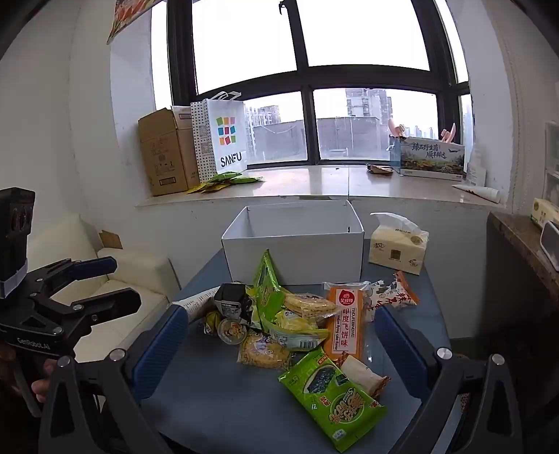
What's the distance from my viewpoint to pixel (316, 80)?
Maybe 92.8 cm.
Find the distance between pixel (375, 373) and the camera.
Roughly 24.9 cm.
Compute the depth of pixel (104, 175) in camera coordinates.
It's 84.8 cm away.
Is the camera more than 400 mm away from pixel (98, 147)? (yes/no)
Yes.
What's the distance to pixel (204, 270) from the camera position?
I'd estimate 56.6 cm.
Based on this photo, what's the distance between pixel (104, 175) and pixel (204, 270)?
They're about 83.3 cm apart.
